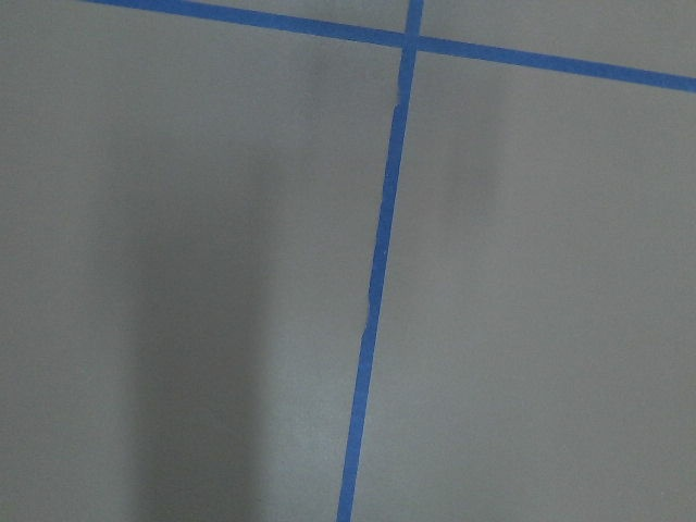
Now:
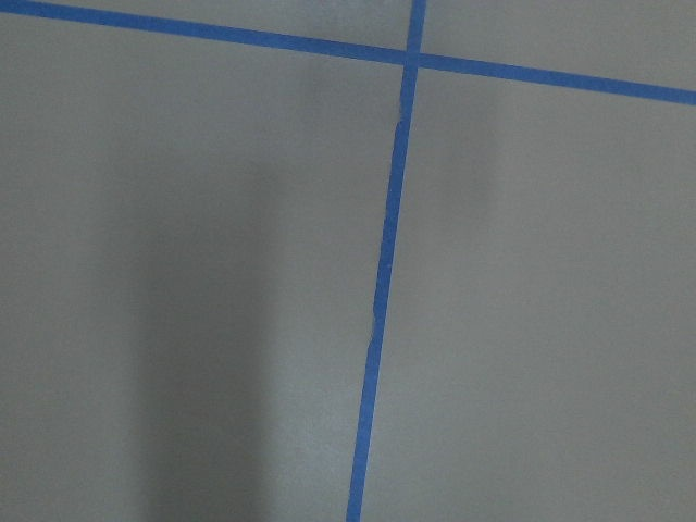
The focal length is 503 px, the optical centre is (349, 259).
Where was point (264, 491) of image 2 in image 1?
[256, 478]
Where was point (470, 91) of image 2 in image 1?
[469, 76]
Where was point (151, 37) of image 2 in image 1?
[145, 16]
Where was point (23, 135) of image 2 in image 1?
[14, 114]
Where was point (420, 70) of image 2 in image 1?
[419, 53]
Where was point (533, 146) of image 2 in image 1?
[533, 132]
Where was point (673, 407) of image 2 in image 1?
[670, 399]
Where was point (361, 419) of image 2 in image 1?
[355, 407]
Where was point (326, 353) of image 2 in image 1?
[320, 341]
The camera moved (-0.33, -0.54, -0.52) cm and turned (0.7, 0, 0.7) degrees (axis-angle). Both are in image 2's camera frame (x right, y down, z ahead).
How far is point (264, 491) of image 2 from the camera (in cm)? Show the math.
Match in image 1: (256, 478)
Lens distortion: small
Without the rotation = (256, 478) rotated by (-0.7, 0, -0.7) degrees = (258, 486)
Shift in x = 258 − 264 = -6 px, too small to triangulate
Depth ≈ 35.8 cm
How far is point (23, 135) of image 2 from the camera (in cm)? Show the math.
Match in image 1: (14, 114)
Lens distortion: small
Without the rotation = (14, 114) rotated by (-0.7, 0, -0.7) degrees = (13, 125)
Shift in x = 13 − 23 = -10 px
Pixels from centre = 13 − 349 = -336 px
Depth = (focal length × move right − pixels from centre × move ahead) / shift = (503 × (-0.33) − (-336) × (-0.52)) / (-10) = (-165.99 − 174.72) / (-10) = -340.71 / (-10) = 34.1 cm
